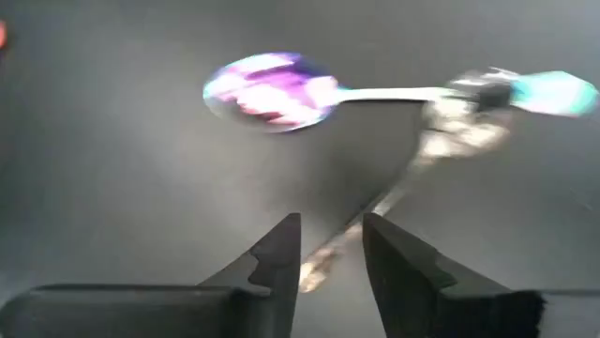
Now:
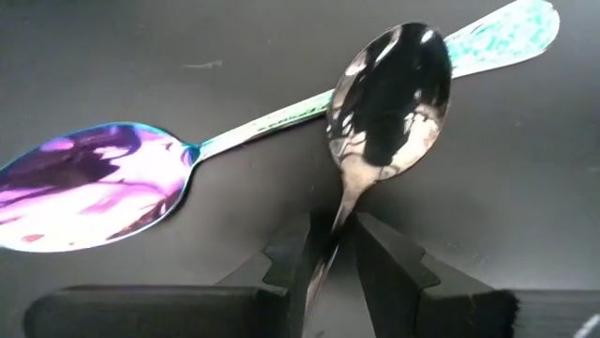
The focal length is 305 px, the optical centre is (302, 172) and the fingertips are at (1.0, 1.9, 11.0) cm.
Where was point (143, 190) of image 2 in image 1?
[306, 104]
